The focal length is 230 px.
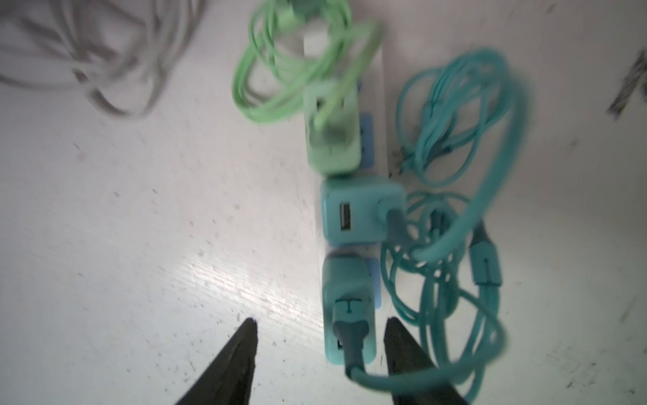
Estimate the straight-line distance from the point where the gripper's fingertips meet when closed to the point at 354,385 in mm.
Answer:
138

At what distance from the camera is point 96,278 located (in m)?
0.20

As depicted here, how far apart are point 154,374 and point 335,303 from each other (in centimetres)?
20.6

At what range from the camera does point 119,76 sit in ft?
0.60

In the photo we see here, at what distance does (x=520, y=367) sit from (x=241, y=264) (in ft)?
0.78

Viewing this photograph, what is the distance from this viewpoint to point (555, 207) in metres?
0.17

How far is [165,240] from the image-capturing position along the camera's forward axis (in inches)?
7.47

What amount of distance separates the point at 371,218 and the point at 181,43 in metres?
0.20

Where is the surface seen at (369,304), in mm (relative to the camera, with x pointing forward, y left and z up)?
(104, -22, -45)

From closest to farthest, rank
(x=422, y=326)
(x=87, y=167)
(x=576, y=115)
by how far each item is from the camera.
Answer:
(x=422, y=326) → (x=576, y=115) → (x=87, y=167)

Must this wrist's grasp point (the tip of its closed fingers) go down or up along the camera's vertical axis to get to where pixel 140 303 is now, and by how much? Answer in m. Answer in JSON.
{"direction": "down", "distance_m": 0.033}

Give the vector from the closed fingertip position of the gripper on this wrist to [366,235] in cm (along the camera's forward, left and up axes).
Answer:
(1.3, -2.2, 3.4)

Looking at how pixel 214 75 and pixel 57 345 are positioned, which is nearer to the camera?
pixel 214 75

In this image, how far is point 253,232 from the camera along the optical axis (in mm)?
185

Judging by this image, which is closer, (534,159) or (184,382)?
(534,159)

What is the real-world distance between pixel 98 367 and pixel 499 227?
0.36m

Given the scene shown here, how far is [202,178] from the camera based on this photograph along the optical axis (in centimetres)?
18.5

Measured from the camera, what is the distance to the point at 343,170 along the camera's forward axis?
0.11m

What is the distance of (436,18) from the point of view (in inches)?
6.61

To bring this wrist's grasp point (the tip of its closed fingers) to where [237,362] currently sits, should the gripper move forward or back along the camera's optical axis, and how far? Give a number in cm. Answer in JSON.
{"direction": "back", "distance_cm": 2.3}

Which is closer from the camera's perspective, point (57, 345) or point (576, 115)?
point (576, 115)

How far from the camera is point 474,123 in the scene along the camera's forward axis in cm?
17.2

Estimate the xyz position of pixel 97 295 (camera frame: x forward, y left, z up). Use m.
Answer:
(0.197, 0.196, -0.078)

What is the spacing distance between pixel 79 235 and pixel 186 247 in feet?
0.31

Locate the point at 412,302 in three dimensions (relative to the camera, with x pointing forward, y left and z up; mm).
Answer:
(183, -72, -78)

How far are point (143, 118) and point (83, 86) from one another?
5.6 cm

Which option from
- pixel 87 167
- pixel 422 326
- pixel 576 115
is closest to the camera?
pixel 422 326
